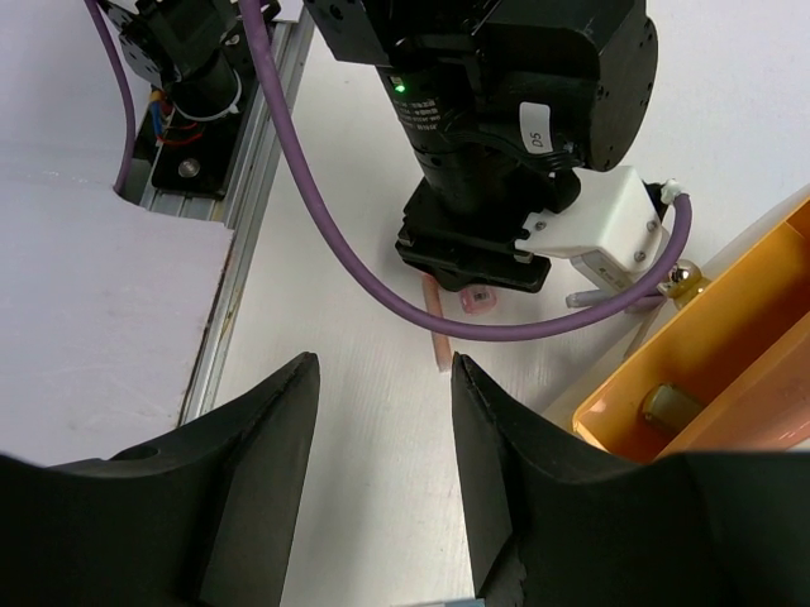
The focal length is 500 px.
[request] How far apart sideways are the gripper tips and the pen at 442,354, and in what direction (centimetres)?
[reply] Right: 3.5 centimetres
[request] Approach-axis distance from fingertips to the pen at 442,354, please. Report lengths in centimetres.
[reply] 14.5 centimetres
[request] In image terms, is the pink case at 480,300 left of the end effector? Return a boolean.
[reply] False
